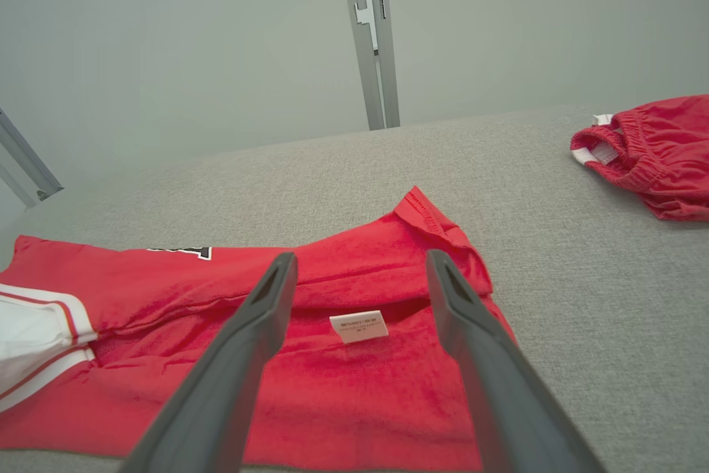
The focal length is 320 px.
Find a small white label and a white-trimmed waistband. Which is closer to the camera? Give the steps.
Small white label: pixel (358, 327), depth ≈ 16.9 cm
White-trimmed waistband: pixel (643, 167), depth ≈ 21.6 cm
Compare the depths: 16.9 < 21.6
Answer: small white label
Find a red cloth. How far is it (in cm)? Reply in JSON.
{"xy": [336, 401], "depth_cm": 17.0}
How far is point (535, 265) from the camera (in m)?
0.22
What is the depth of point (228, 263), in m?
0.26
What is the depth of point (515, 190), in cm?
27.7
